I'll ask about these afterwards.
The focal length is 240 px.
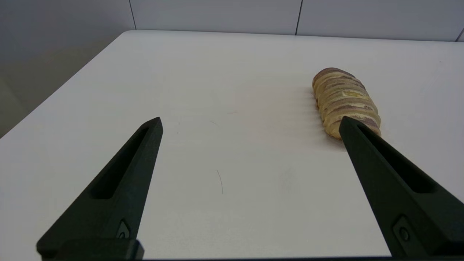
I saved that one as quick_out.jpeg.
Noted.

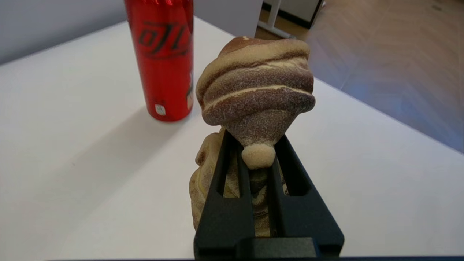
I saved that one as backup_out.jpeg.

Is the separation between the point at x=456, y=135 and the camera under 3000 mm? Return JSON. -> {"estimate": true}
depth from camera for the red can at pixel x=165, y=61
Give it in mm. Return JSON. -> {"estimate_mm": 217}
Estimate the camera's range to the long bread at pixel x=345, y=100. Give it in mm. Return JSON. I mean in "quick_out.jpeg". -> {"estimate_mm": 291}
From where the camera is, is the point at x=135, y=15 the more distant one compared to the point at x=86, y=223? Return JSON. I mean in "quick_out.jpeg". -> {"estimate": true}
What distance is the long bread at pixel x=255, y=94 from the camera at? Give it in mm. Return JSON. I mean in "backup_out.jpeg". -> {"estimate_mm": 89}
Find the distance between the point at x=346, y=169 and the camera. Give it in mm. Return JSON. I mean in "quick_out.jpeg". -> {"estimate_mm": 261}
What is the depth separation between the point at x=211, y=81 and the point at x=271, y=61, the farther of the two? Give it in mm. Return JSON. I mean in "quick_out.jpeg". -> {"estimate_mm": 68}
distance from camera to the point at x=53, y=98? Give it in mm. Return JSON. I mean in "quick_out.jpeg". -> {"estimate_mm": 363}
